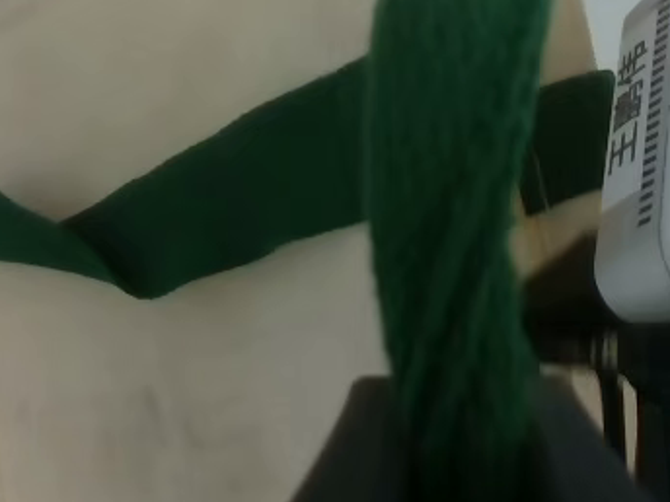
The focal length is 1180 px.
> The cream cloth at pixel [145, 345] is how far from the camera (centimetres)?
38.2 centimetres from the camera.
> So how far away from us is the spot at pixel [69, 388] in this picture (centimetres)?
I'd say 40.7 centimetres.
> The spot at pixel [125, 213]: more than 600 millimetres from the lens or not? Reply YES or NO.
NO
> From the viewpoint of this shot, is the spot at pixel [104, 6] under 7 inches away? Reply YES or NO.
NO
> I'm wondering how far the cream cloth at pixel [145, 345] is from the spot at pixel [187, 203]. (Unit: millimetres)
Roughly 65 millimetres in a straight line.
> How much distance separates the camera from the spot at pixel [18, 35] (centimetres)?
The camera is 43.6 centimetres from the spot at pixel [18, 35].
